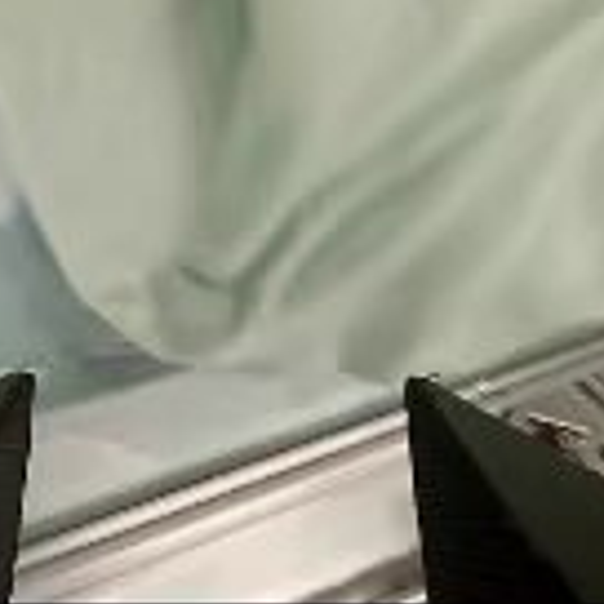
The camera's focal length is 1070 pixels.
From the viewpoint of this photo, pixel column 148, row 33 is 23.1 cm away.
Along the camera's viewing axis, pixel column 228, row 99 is 25.7 cm out.
Between pixel column 117, row 86 and pixel column 255, row 250, the one lying at greater depth is pixel column 255, row 250.
From the camera, pixel column 588, row 19 is more distant than pixel column 321, row 11 by 6.5 cm.
The vector from pixel column 255, row 250 to pixel column 277, row 108 has a length of 4.3 cm.
Relative to the camera, pixel column 277, row 108 sits at a depth of 26.4 cm.
